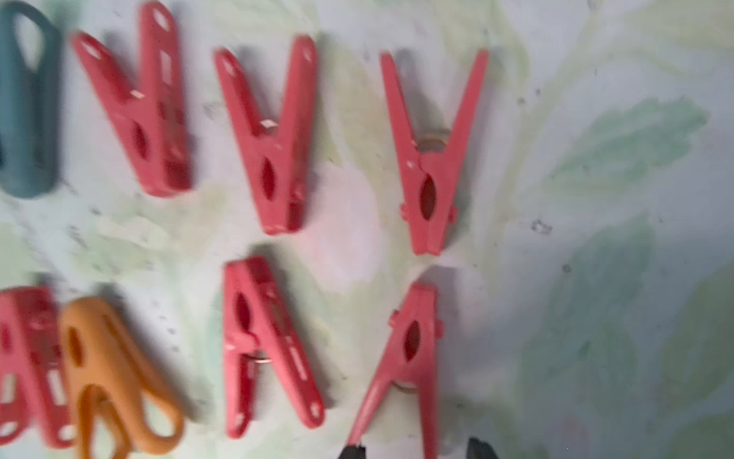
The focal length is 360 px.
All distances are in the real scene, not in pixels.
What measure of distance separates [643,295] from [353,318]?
0.300ft

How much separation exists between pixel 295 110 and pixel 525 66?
0.234 feet

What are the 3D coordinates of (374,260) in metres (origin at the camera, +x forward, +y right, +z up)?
(0.120, 0.003, -0.010)

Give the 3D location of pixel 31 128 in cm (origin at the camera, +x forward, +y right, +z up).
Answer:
(13.9, -11.3, 3.2)

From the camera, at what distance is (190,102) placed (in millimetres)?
136

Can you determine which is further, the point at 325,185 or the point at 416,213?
the point at 325,185

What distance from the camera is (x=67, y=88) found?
147 millimetres

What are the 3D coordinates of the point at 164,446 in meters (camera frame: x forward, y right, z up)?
(0.129, -0.069, -0.070)

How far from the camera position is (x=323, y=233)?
0.124 meters

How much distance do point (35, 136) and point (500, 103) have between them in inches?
6.20

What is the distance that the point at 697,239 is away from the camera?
0.096m

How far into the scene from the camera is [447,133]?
0.113 meters

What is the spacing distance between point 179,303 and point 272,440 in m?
0.058

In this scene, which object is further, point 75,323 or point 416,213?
point 75,323

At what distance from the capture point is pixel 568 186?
0.105m

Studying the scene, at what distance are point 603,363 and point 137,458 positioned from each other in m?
0.173

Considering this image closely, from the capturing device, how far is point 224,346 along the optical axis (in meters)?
0.122

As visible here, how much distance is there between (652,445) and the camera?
98mm

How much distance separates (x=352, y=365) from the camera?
122 mm

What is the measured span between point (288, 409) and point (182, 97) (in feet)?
0.356

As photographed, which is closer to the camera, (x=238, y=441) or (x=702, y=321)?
(x=702, y=321)
